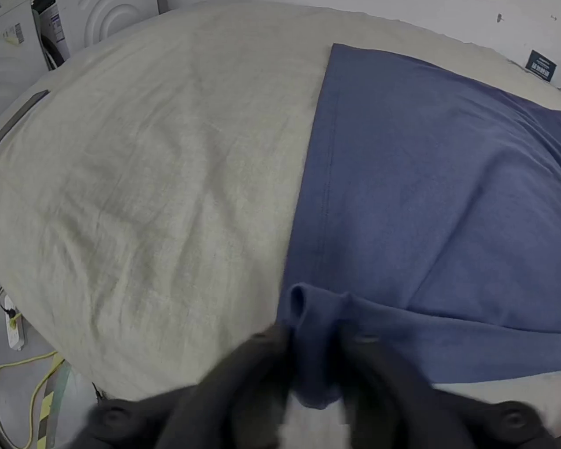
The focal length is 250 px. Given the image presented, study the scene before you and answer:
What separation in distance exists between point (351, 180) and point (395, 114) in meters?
0.117

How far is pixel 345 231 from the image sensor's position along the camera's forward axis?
0.505 feet

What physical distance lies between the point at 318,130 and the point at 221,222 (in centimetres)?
11.9

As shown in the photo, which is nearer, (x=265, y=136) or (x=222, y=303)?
(x=222, y=303)

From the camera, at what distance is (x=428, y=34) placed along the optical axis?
21.81 inches

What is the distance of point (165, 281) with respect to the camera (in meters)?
0.138

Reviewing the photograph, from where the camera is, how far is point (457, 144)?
20.0cm

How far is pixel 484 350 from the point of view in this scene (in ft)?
0.375

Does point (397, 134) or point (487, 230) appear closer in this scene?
point (487, 230)

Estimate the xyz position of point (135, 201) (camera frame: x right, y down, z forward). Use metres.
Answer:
(-0.111, -0.016, 0.171)

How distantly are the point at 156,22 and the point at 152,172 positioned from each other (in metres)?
0.807

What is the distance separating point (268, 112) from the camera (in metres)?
0.226

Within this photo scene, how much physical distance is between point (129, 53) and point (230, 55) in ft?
0.939

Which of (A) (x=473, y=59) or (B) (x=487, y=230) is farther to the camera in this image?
(A) (x=473, y=59)

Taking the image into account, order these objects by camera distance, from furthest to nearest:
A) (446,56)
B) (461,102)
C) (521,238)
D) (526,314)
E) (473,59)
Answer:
(473,59), (446,56), (461,102), (521,238), (526,314)

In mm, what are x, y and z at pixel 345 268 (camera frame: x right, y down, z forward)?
(38, 26, 142)

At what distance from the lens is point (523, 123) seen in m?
0.237

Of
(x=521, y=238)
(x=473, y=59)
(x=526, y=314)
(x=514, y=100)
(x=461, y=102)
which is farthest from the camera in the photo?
(x=473, y=59)

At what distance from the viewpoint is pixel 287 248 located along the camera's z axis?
14.8cm

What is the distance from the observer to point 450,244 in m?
0.149

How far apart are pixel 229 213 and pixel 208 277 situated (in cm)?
4.5

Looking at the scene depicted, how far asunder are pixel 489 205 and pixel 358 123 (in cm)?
14.2

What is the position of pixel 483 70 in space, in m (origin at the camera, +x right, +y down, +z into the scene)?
(0.468, -0.367, 0.376)
